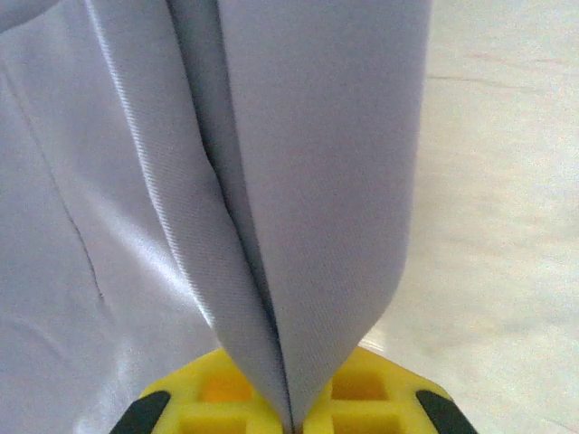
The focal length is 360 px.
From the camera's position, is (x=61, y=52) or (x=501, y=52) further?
(x=61, y=52)

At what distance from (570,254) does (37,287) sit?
0.243m

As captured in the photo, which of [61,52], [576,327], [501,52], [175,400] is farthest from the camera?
[61,52]

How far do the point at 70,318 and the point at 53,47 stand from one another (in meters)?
0.139

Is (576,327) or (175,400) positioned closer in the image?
(175,400)

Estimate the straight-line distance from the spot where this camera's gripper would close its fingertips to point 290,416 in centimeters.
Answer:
3.2

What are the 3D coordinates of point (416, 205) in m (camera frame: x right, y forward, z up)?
(0.043, 0.116, 0.004)

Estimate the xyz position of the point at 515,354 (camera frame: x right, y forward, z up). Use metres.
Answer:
(0.082, 0.126, -0.049)

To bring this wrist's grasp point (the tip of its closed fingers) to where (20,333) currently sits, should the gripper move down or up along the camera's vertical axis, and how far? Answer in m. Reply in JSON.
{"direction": "down", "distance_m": 0.030}

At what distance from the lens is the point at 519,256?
114 millimetres

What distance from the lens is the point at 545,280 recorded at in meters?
0.115

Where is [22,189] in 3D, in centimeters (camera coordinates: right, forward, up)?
(-13.6, 18.2, 1.5)

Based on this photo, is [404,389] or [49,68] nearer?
[404,389]

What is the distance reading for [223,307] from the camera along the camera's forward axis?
67 mm

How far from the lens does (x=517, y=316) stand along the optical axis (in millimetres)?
121

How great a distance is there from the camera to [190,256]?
0.070 meters

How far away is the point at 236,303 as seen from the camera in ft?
0.223

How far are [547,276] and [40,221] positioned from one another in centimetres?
22.6

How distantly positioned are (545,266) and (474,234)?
0.081ft

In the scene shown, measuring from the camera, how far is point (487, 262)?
0.117 metres

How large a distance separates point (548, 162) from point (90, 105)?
0.580ft

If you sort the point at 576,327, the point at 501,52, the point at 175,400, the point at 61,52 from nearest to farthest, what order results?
1. the point at 175,400
2. the point at 501,52
3. the point at 576,327
4. the point at 61,52

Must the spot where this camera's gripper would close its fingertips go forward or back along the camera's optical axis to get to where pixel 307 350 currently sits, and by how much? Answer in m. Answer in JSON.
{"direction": "back", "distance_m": 0.027}

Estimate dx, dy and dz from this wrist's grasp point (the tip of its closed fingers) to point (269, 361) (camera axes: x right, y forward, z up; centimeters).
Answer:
(-0.5, -2.7, 0.8)

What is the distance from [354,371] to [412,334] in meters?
0.070

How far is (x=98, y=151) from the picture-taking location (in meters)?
0.162

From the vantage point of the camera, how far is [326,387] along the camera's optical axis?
66mm
